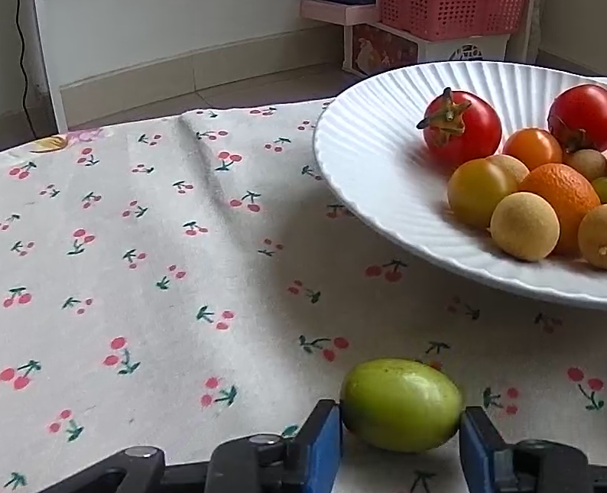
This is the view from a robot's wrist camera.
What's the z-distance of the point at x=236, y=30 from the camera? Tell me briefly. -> About 128.5 centimeters from the camera.
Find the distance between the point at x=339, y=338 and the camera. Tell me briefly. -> About 20.0 centimeters.
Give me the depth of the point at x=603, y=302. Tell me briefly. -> About 14.7 centimeters from the camera.
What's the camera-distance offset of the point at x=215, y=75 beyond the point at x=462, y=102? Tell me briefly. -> The point at x=215, y=75 is 106.0 centimeters farther back.
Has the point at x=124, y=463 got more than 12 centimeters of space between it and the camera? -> No
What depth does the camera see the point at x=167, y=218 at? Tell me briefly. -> Roughly 25.7 centimeters.
